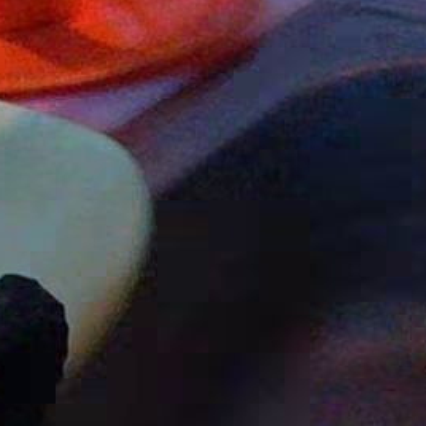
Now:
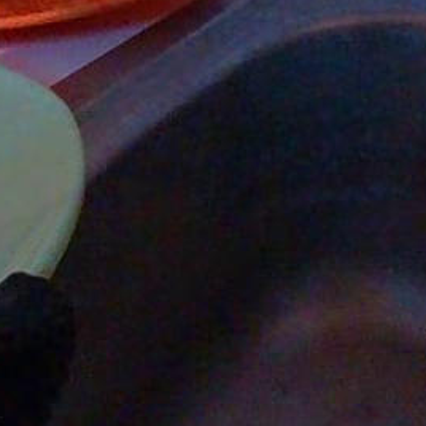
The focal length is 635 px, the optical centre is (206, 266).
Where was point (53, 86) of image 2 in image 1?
[110, 134]
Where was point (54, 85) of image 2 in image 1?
[111, 132]
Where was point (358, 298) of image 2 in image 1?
[396, 327]
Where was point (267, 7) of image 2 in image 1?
[301, 54]
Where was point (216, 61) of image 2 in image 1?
[254, 107]
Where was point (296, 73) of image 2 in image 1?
[329, 116]
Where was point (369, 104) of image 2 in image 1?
[400, 141]
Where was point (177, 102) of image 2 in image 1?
[218, 146]
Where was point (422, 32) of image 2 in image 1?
out of view
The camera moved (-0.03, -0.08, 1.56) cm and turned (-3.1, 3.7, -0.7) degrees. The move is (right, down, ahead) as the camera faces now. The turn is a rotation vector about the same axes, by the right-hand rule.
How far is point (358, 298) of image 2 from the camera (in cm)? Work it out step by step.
Same point in image 1: (396, 327)
Lens distortion: small
Corrected for the turn = (396, 327) rotated by (3.1, -3.7, 0.7) degrees = (351, 294)
Disparity in x = 351 - 358 = -7 px, too small to triangulate
Depth ~ 34.5 cm
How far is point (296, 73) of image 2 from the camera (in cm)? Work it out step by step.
Same point in image 1: (329, 116)
Lens distortion: small
Corrected for the turn = (329, 116) rotated by (3.1, -3.7, 0.7) degrees = (290, 82)
Disparity in y = 82 - 73 = 9 px, too small to triangulate
Depth ~ 25.8 cm
